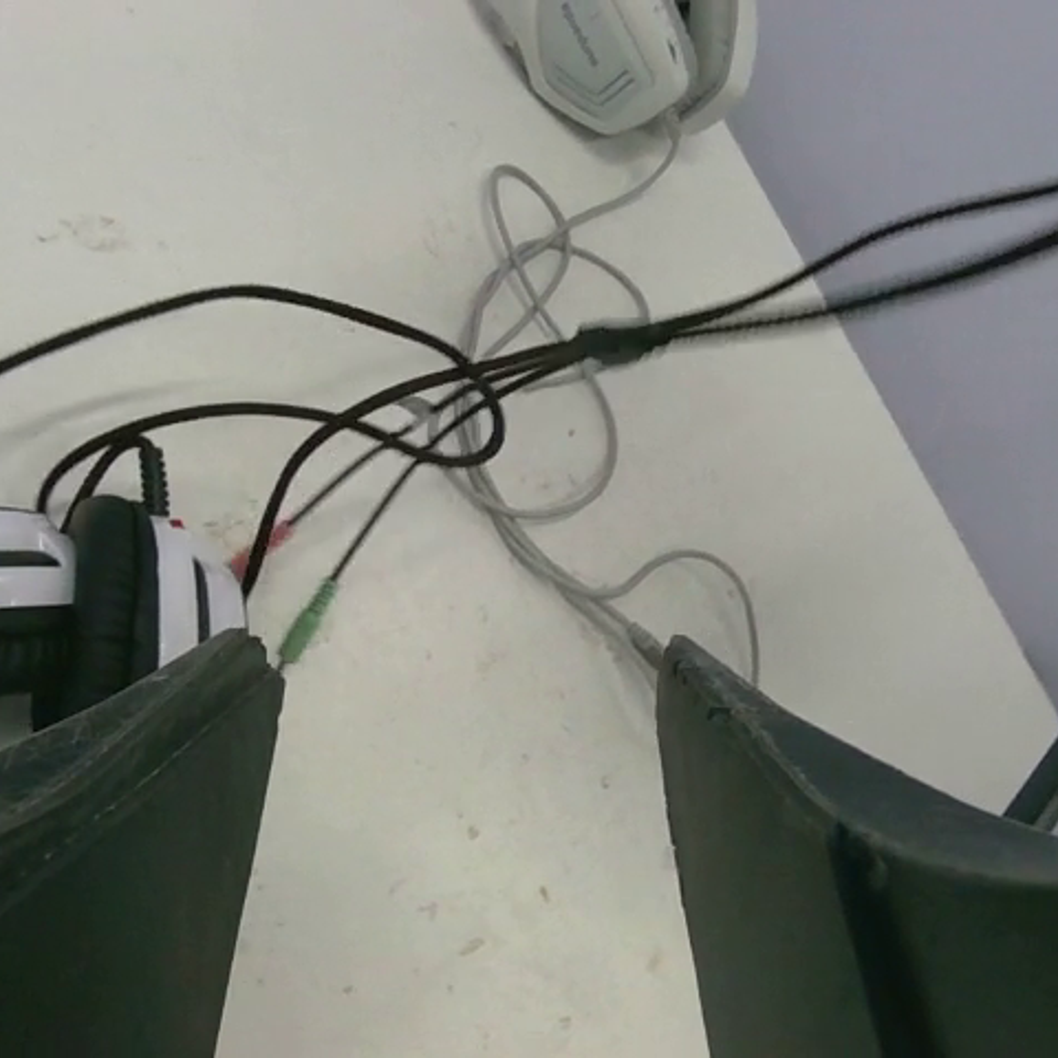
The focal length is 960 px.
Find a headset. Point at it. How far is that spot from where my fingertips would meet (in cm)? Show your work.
Where the fingertips would meet: at (457, 649), depth: about 14.9 cm
Headset: at (629, 60), depth: about 55.5 cm
Forward = object depth - fingertip depth = 55.5 - 14.9 = 40.6 cm
Right of the fingertips: about 8.6 cm
Down from the fingertips: about -29.8 cm
Total distance = sqrt(forward^2 + right^2 + down^2) = sqrt(40.6^2 + 8.6^2 + (-29.8)^2) = 51.1 cm
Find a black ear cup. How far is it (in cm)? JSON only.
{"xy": [109, 527], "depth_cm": 27.3}
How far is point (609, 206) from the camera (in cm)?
60.6
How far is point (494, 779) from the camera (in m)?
0.419
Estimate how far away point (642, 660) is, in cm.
49.0
